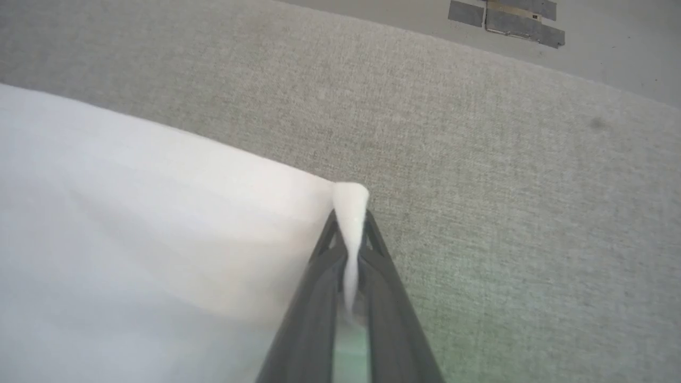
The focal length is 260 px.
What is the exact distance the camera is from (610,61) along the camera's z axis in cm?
51.3

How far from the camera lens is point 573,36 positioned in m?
0.52

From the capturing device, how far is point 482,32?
0.52m

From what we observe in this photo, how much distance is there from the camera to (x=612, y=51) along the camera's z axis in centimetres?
51.7

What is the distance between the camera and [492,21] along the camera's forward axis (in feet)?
1.71
